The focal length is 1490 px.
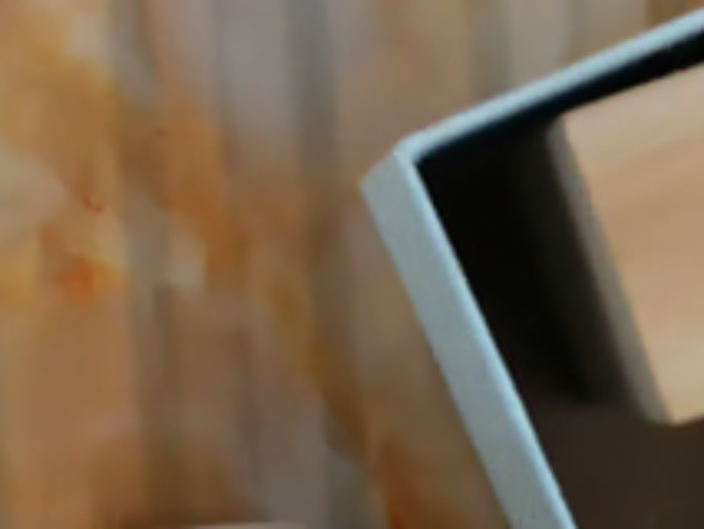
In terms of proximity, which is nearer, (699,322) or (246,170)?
(699,322)

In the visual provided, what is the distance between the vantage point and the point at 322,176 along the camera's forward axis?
330mm

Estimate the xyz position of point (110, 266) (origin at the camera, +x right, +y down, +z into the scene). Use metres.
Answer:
(-0.053, 0.000, 0.325)

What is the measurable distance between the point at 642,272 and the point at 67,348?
0.126 m

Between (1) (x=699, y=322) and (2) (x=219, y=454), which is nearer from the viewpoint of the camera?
(1) (x=699, y=322)

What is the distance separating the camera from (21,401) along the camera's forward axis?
1.058 ft

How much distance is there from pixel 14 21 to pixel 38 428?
90mm

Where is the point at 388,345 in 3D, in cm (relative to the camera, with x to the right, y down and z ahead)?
(0.8, 1.8, 33.0)

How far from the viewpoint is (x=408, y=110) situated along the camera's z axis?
332 mm

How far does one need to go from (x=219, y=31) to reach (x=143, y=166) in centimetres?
3.5

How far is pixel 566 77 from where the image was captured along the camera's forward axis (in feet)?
0.875

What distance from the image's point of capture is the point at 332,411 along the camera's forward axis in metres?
0.328

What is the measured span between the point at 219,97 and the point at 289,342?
2.21 inches

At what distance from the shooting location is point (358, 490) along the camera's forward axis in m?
0.328

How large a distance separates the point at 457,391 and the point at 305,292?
4.0 cm

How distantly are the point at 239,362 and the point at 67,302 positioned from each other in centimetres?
4.0

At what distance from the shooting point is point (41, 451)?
1.058 ft

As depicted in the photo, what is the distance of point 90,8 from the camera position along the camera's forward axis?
327 mm

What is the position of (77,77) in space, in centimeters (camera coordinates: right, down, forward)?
(-6.1, -4.1, 32.6)

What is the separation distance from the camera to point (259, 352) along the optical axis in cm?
32.8
